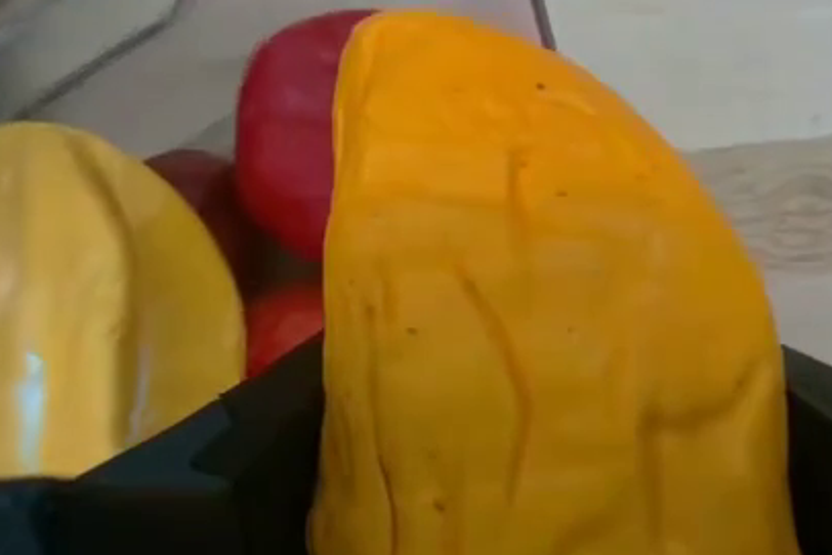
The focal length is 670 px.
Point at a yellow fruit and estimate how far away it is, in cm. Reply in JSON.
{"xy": [558, 445], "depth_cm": 6.9}
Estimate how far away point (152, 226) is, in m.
0.132
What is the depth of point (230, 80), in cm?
20.5
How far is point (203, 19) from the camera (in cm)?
20.3
